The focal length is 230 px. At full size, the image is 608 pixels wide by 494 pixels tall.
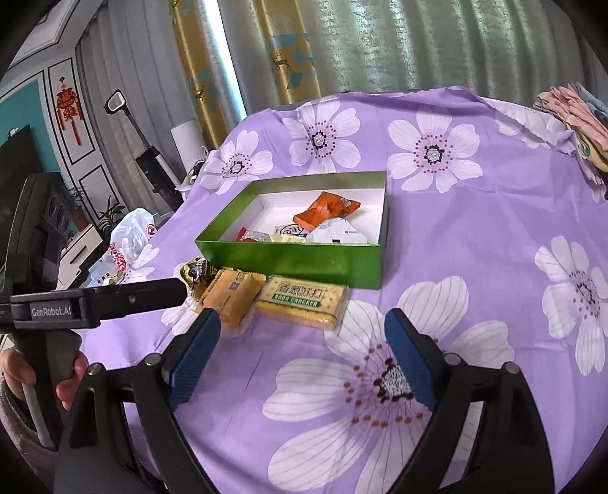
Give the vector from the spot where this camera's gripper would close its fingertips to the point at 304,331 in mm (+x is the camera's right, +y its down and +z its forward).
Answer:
(-2, 56, 120)

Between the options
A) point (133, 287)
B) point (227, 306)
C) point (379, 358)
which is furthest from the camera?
point (227, 306)

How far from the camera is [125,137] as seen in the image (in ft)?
4.459

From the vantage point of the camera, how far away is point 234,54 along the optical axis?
0.785 meters

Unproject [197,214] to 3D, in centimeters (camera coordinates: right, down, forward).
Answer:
(-28.0, -8.8, 55.9)

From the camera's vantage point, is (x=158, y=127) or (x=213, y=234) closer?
(x=213, y=234)

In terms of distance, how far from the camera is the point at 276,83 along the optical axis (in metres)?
0.903

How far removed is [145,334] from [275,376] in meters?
0.228

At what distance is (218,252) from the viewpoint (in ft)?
1.065

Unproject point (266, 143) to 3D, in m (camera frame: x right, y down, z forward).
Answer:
(-0.119, -0.315, 0.650)

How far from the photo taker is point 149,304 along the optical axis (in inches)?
4.36

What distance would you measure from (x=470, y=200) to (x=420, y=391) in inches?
16.30

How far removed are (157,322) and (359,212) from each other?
39.0cm

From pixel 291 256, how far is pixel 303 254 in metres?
0.017

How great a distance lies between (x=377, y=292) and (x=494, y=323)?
0.151m

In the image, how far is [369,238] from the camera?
346mm

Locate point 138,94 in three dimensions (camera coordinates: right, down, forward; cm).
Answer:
(-119.2, -109.7, 106.3)

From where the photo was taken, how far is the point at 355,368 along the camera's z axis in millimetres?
199

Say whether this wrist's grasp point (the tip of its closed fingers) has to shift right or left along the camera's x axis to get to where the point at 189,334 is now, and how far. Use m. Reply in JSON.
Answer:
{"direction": "left", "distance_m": 0.050}

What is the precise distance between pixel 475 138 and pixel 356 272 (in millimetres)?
438

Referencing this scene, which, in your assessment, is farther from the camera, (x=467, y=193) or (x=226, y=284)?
(x=467, y=193)

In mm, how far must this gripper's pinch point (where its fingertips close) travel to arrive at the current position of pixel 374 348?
124

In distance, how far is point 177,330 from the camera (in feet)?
0.925

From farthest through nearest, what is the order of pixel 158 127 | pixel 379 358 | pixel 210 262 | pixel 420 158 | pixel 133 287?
pixel 158 127 → pixel 420 158 → pixel 210 262 → pixel 379 358 → pixel 133 287

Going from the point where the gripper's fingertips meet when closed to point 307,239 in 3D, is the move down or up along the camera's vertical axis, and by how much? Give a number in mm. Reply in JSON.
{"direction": "up", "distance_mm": 48}

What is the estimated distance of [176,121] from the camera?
1154 mm
